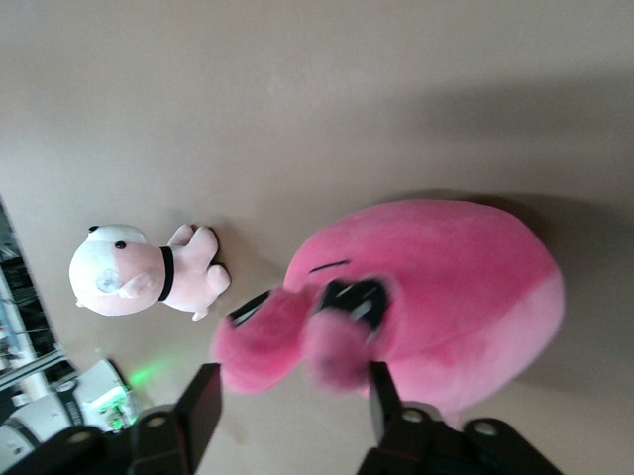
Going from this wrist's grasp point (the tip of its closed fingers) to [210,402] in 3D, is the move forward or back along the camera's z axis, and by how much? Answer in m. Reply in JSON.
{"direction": "back", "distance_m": 0.024}

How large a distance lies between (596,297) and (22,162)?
1311 millimetres

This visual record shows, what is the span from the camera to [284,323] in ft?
0.62

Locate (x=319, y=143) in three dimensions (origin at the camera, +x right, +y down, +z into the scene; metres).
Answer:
(0.000, -0.090, 0.364)

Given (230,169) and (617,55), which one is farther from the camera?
(230,169)

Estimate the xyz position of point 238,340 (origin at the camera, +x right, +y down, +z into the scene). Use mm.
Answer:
(-39, 48, 182)

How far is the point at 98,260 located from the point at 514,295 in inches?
16.72

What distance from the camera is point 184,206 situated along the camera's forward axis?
562mm

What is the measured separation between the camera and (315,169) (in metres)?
0.38

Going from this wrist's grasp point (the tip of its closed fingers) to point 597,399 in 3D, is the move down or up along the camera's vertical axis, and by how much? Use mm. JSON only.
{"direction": "down", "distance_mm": 57}

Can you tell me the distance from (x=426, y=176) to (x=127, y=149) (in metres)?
0.52

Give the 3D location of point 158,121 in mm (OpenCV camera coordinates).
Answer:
(-226, -166, 535)

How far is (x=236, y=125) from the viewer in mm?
432

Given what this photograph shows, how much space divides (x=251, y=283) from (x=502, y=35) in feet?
1.29

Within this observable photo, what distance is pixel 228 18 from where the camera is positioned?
1.270ft

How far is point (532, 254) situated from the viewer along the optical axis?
0.22 metres

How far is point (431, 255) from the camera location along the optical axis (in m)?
0.20

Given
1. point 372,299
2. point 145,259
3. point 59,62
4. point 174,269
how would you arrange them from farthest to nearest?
point 59,62 → point 174,269 → point 145,259 → point 372,299

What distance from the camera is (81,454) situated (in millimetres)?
98

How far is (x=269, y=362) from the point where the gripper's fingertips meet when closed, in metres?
0.02

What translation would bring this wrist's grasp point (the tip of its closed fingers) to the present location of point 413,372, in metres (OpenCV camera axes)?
(0.055, 0.003, 0.015)

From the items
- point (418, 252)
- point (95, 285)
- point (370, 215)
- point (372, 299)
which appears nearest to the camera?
point (372, 299)

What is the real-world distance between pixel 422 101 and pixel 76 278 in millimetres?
415

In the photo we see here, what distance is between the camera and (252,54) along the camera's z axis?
15.04 inches

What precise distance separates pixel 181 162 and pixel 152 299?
0.623ft

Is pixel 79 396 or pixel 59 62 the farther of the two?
pixel 79 396

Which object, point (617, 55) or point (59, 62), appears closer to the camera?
point (617, 55)
